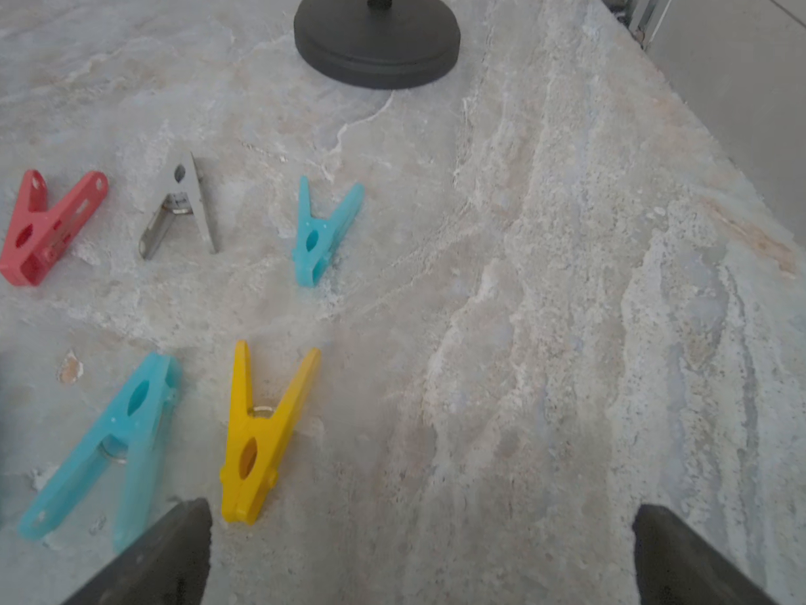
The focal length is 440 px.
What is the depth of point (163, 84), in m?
0.26
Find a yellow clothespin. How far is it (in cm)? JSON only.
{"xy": [261, 433], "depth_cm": 13.9}
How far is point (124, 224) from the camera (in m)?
0.20
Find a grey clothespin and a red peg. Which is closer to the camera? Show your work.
Grey clothespin: pixel (182, 179), depth ≈ 21.0 cm
Red peg: pixel (42, 231), depth ≈ 17.6 cm
Depths: 17.6 < 21.0
Closer: red peg
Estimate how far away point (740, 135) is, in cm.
34.2
